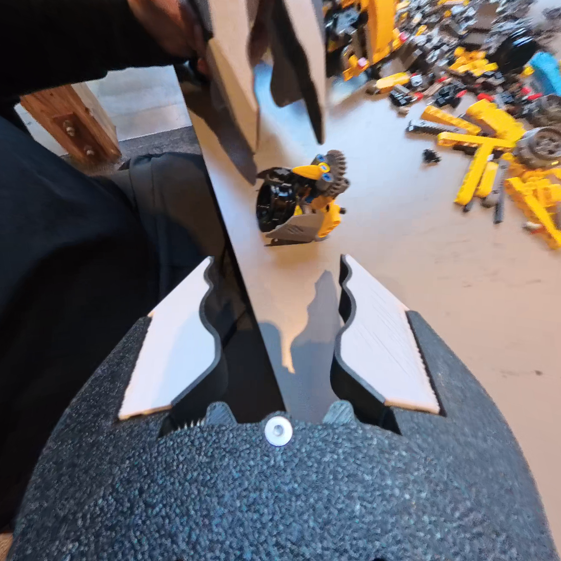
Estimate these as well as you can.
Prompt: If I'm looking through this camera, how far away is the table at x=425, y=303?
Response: 177 millimetres.

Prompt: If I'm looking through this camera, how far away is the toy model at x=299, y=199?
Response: 172 millimetres.

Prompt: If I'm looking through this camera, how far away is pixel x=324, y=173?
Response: 150 millimetres.

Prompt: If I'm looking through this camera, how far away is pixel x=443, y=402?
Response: 62 millimetres.

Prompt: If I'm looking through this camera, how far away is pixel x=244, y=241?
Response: 190 millimetres.

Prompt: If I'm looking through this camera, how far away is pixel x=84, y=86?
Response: 911 millimetres.

